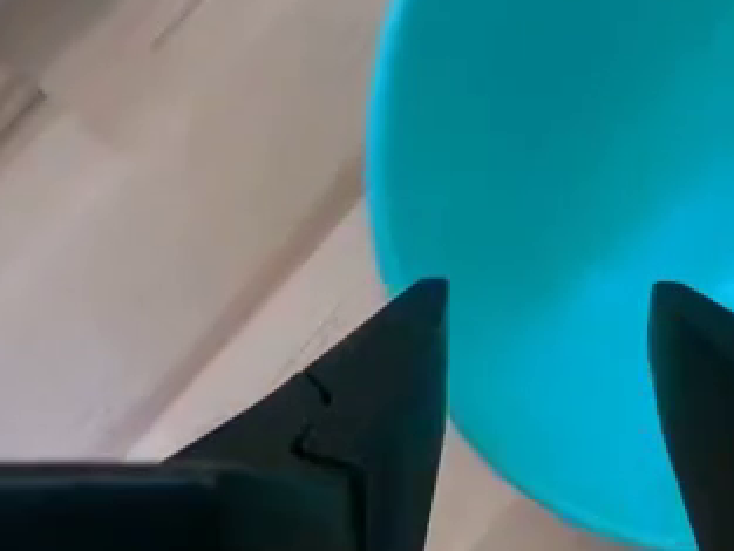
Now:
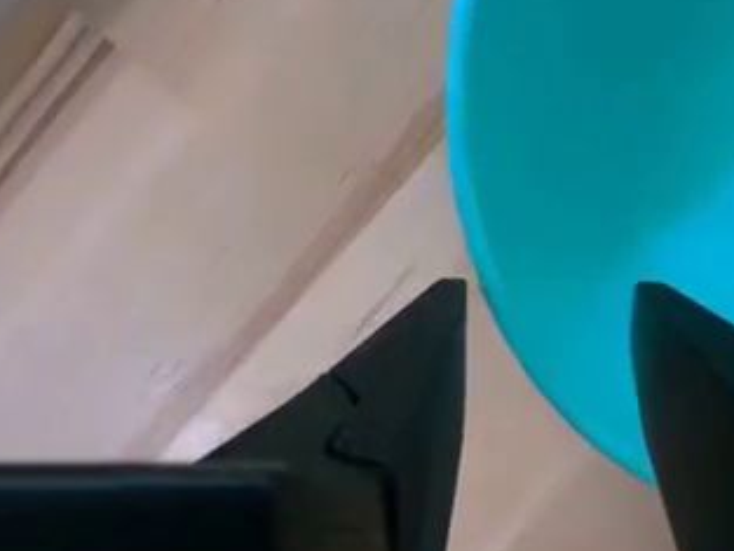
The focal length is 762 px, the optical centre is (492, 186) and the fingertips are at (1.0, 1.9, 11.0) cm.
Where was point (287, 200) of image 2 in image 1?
[214, 249]
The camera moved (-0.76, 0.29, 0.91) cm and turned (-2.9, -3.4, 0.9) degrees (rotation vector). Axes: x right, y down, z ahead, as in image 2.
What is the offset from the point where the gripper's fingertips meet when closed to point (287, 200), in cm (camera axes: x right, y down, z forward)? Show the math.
Match in image 1: (214, 249)
Lens distortion: small
With the camera's turn undone = (214, 249) rotated by (2.9, 3.4, -0.9) degrees = (266, 213)
Shift in x = 266 - 287 = -21 px
Pixels from centre = 266 - 492 = -226 px
Depth = (focal length * move right - pixels from centre * move ahead) / shift = (762 * (-0.76) - (-226) * 0.91) / (-21) = (-579.12 - (-205.66)) / (-21) = -373.46 / (-21) = 17.8 cm
Right of the camera = (x - centre x) * depth / focal length = (287 - 492) * 17.8 / 762 = -4.8 cm
Down from the camera = (y - centre y) * depth / focal length = (200 - 186) * 17.8 / 762 = 0.3 cm
From the fingertips = (right, down, depth) - fingertips = (-4.8, 0.3, 17.8) - (1.0, 1.9, 11.0) = (-5.8, -1.6, 6.8) cm
Is that point where the fingertips would close? no
